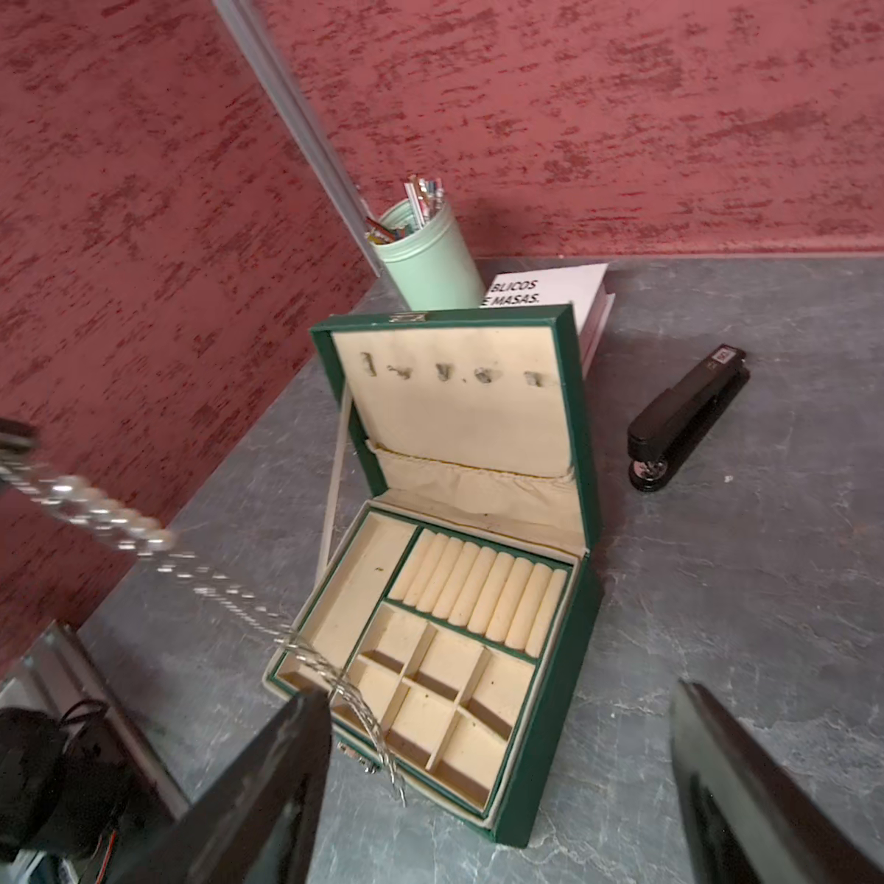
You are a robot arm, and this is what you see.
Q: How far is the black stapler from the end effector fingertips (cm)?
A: Approximately 38.6 centimeters.
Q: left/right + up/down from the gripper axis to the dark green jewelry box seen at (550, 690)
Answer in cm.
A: Move 3.8 centimeters to the right and 20.9 centimeters down.
